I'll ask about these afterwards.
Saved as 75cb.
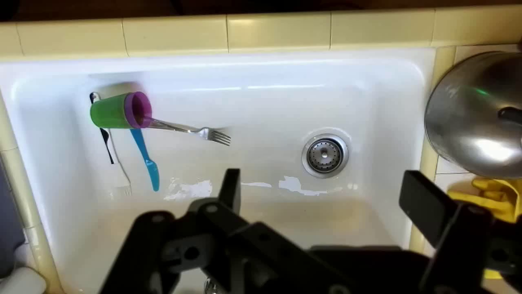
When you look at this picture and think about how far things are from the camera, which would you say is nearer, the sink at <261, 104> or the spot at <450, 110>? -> the spot at <450, 110>
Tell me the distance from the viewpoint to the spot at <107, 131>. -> roughly 67.4 centimeters
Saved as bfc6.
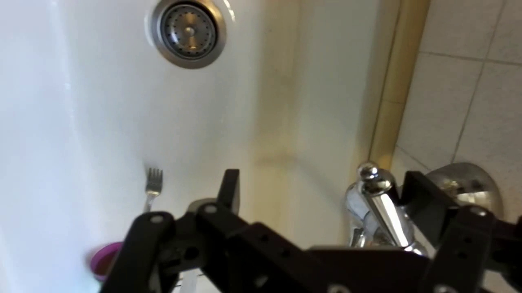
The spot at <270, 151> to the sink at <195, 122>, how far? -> roughly 14.2 centimeters
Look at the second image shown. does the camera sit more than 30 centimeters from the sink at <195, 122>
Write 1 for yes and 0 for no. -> 1
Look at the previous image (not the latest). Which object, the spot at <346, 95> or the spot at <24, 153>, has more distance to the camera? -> the spot at <346, 95>
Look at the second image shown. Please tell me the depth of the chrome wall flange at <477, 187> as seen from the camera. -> roughly 23.2 centimeters
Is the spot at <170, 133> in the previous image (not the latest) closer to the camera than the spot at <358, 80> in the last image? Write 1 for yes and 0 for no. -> 0
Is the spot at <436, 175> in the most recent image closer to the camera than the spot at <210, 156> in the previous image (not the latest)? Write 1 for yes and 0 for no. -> 1
